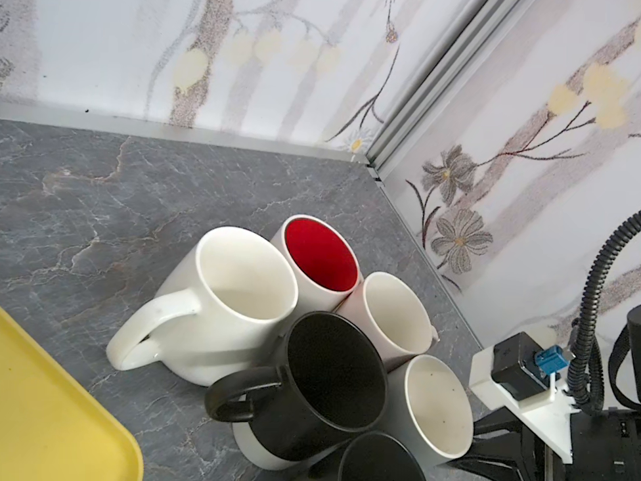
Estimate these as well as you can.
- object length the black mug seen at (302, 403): 123 mm
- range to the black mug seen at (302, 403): 272 mm
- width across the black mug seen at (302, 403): 70 mm
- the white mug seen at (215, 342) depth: 304 mm
